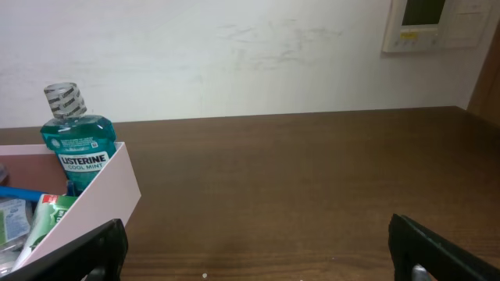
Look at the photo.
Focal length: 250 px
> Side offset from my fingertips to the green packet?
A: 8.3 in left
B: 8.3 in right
A
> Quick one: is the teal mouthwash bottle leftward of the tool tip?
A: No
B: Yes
B
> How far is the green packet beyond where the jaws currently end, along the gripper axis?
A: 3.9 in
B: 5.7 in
B
